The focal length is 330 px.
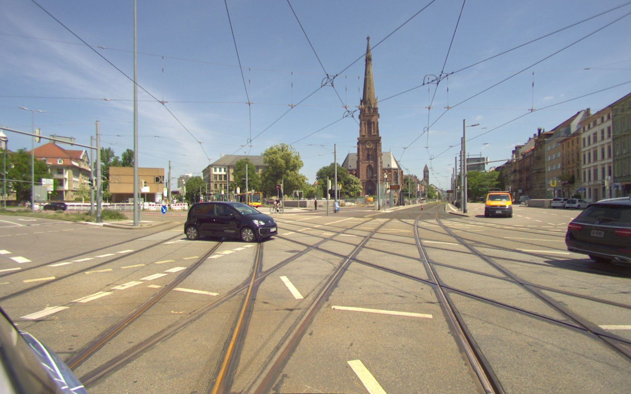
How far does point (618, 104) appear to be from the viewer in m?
53.7

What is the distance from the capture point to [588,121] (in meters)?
65.2

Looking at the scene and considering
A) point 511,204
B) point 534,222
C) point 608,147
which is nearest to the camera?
point 534,222

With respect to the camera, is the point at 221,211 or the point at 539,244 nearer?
the point at 539,244

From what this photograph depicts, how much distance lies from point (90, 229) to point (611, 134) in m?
75.2

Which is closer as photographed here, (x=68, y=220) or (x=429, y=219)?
(x=429, y=219)

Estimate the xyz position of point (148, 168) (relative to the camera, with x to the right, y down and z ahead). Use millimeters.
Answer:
(-30695, -5077, 62210)

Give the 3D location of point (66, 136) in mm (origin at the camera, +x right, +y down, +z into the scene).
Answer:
(-16682, -3976, 22453)

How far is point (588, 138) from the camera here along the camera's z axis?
65.5 meters

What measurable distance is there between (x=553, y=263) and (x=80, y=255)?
38.1 ft

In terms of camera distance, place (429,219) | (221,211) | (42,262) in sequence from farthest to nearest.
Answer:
1. (429,219)
2. (221,211)
3. (42,262)

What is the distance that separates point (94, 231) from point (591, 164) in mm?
81305

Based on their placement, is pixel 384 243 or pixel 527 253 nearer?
pixel 527 253

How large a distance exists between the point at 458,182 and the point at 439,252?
37.0 m

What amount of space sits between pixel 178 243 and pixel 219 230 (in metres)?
1.54

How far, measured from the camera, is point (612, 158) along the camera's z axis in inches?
2211

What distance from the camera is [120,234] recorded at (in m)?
14.9

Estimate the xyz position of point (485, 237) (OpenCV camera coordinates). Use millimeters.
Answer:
(6363, 1473, 11940)

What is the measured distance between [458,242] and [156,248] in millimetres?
9474

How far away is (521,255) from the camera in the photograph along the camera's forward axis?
26.0ft

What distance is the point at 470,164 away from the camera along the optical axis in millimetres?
38726

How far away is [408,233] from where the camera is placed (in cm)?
1353

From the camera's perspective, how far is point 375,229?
15.2 meters
